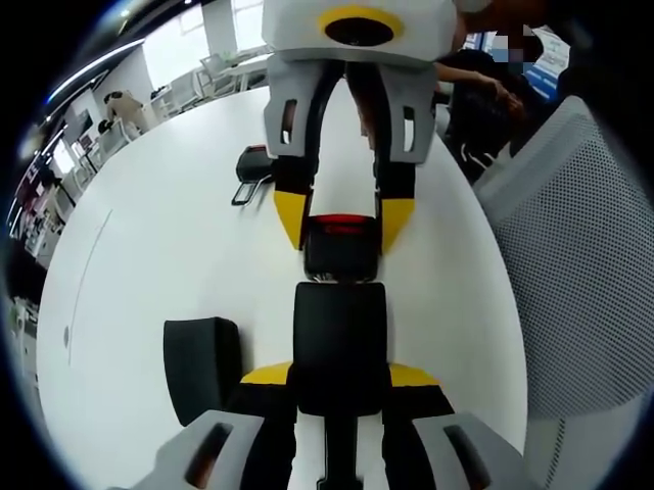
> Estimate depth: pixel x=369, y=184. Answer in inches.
Around 8.0 in.
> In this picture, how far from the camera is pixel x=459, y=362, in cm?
Estimated at 12.6 cm.
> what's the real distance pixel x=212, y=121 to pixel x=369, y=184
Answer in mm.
Close to 366 mm.
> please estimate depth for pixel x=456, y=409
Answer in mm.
Looks like 109 mm.
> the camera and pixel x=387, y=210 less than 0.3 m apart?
yes
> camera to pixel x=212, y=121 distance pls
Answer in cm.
Somewhere near 31.5 cm.
